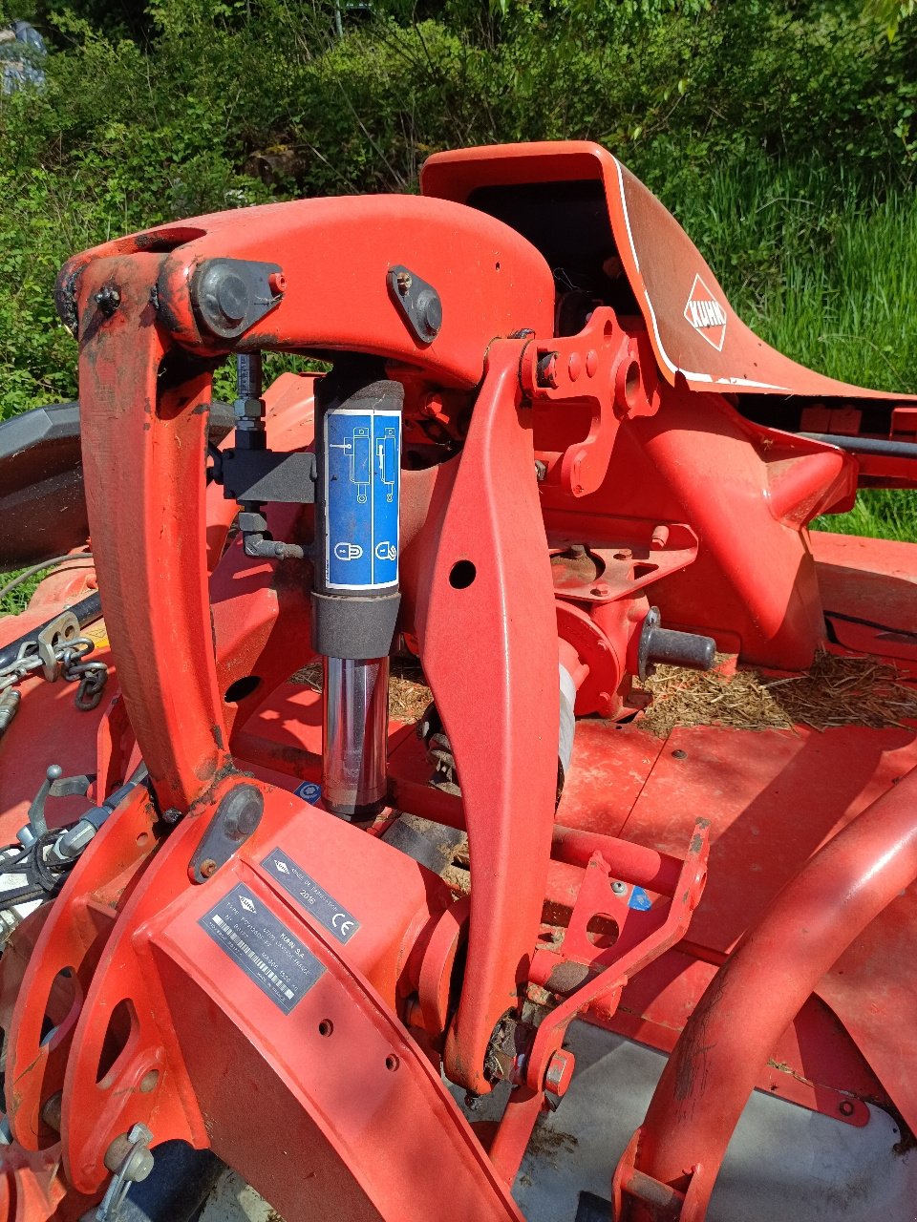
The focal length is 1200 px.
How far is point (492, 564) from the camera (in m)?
1.092
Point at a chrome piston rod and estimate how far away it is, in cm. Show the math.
Location: (354, 733)
Edge pixels: (352, 814), (356, 659)
Apparent span = sqrt((356 - 352)**2 + (814 - 659)**2) = 155 px
Real span ~ 14.7 cm
Depth = focal length * real span / apparent span = 1200 * 14.7 / 155 = 113.8 cm
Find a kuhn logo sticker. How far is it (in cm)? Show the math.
Location: (706, 314)
Edge pixels: (694, 276), (720, 351)
Apparent span = sqrt((720 - 694)**2 + (351 - 276)**2) = 79 px
Real span ~ 10.8 cm
Depth = focal length * real span / apparent span = 1200 * 10.8 / 79 = 164.1 cm
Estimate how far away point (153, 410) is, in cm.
89.1
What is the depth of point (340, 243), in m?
0.961
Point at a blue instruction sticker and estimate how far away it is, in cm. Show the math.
Location: (362, 498)
Edge pixels: (361, 589), (363, 412)
Apparent span = sqrt((363 - 361)**2 + (589 - 412)**2) = 177 px
Real span ~ 15.5 cm
Depth = focal length * real span / apparent span = 1200 * 15.5 / 177 = 105.1 cm
